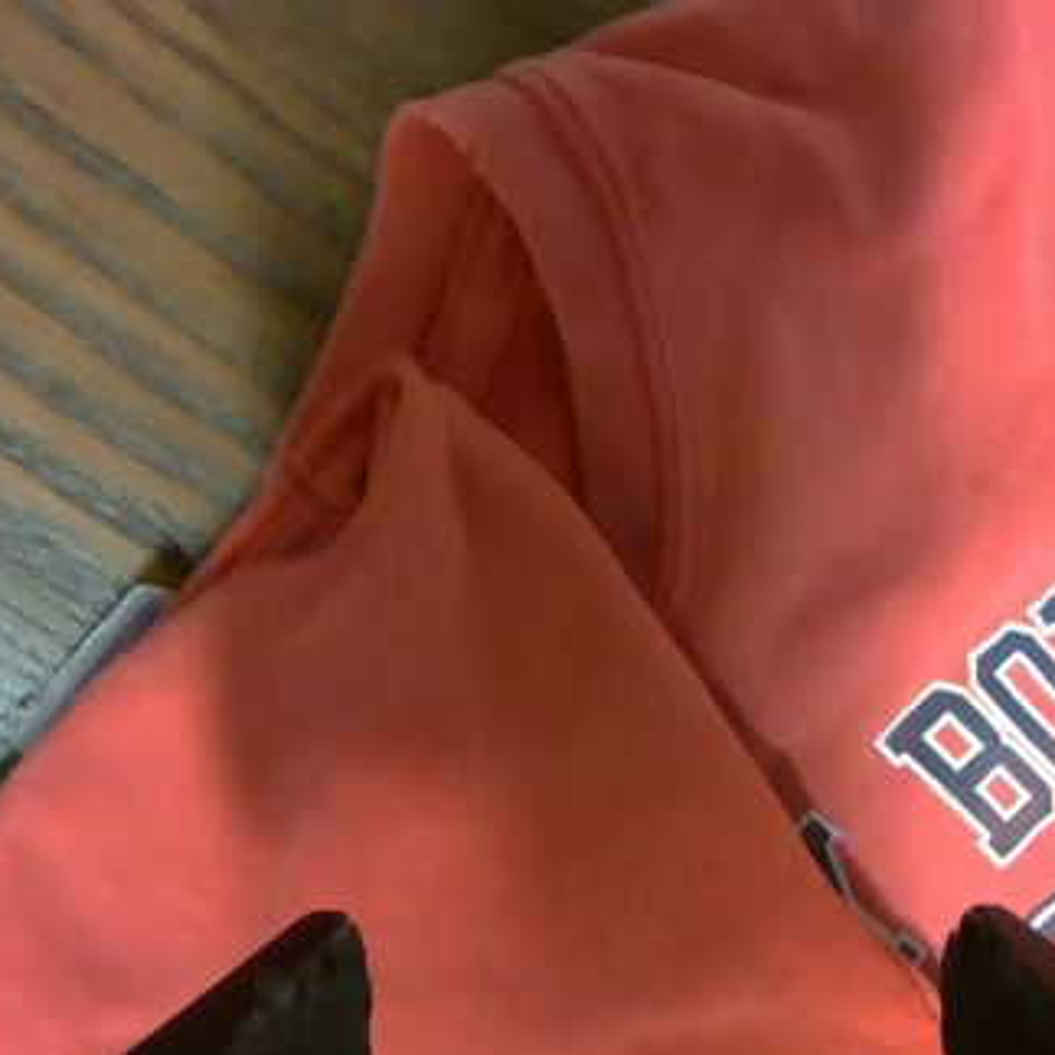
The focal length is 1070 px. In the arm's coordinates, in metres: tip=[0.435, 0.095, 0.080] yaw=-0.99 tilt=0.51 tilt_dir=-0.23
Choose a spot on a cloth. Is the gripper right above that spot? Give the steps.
Cloth: at (965, 468)
Spot straight below the gripper: (453, 734)
Gap right in the image ≈ 0.101 m
Gap up in the image ≈ 0.045 m
Image right, in the arm's axes = (cos(yaw), sin(yaw)) = (cos(-0.99), sin(-0.99)) = (0.549, -0.836)
Image up, in the arm's axes = (-sin(yaw), cos(yaw)) = (0.836, 0.549)
Move = gap right * image right + gap up * image up = 0.101 * (0.549, -0.836) + 0.045 * (0.836, 0.549) = (0.093, -0.060) m
Goal = tip + move = (0.435, 0.095) + (0.093, -0.060) = (0.528, 0.035) m
Distance to move = sqrt(0.093^2 + (-0.060)^2) = 0.111 m
Lined up (within 0.02 m)? 0.111 >= 0.02, so no
